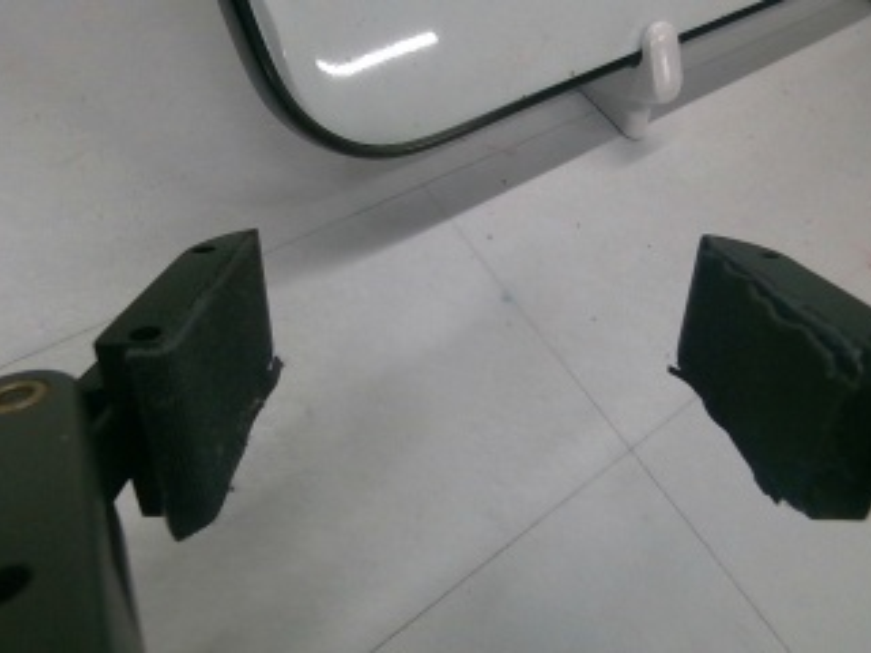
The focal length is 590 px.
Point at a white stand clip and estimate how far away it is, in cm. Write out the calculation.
Location: (621, 96)
Edge pixels: (608, 118), (679, 47)
Span in pixels = sqrt((679 - 608)**2 + (118 - 47)**2) = 100 px
Real span ~ 3.0 cm
Depth = focal length * real span / span in pixels = 590 * 3.0 / 100 = 17.7 cm
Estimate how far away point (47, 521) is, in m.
0.05
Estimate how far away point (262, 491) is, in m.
0.13
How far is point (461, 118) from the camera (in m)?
0.15
